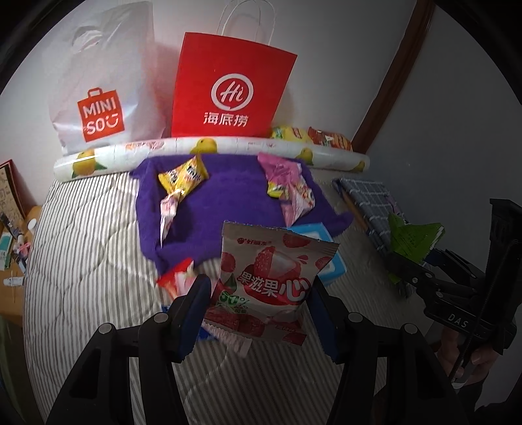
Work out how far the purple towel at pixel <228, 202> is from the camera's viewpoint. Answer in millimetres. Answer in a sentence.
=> Along the camera's viewing axis, the purple towel at pixel <228, 202> is 351 millimeters out.
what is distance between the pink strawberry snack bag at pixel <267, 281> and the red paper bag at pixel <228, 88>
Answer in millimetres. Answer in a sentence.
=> The distance separating the pink strawberry snack bag at pixel <267, 281> and the red paper bag at pixel <228, 88> is roughly 372 millimeters.
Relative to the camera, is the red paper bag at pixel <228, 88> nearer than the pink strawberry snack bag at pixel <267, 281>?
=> no
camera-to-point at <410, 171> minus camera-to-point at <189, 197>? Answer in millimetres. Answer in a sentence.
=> How much farther the point at <410, 171> is than the point at <189, 197> from the camera: 214 millimeters.
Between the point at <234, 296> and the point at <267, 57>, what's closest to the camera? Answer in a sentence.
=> The nearer to the camera, of the point at <234, 296> and the point at <267, 57>, is the point at <234, 296>.
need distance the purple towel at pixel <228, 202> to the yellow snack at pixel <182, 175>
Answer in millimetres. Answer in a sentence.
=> Going straight from the purple towel at pixel <228, 202> to the yellow snack at pixel <182, 175> covers 94 millimeters.
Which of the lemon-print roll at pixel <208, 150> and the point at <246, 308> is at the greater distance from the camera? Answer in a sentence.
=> Comparing the point at <246, 308> and the lemon-print roll at pixel <208, 150>, the more distant object is the lemon-print roll at pixel <208, 150>.
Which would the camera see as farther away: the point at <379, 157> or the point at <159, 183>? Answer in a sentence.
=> Of the two, the point at <379, 157> and the point at <159, 183>, the farther is the point at <379, 157>.
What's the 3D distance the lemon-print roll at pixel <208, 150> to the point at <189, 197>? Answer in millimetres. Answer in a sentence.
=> The direct distance between the lemon-print roll at pixel <208, 150> and the point at <189, 197> works out to 105 millimeters.
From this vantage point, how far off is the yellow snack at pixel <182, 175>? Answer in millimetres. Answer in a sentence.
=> The distance between the lens and the yellow snack at pixel <182, 175> is 308 millimeters.
